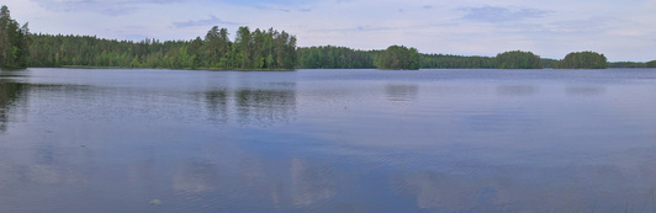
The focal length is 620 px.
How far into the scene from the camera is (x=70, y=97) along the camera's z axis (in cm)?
3965

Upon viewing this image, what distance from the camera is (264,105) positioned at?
115ft

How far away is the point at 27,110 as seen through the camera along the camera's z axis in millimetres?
30366

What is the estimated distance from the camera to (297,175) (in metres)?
14.1

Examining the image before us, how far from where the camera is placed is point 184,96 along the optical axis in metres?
42.5

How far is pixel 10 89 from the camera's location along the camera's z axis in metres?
47.4

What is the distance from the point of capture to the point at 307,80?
7916cm

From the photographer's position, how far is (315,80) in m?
79.5

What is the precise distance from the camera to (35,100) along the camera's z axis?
36831 mm
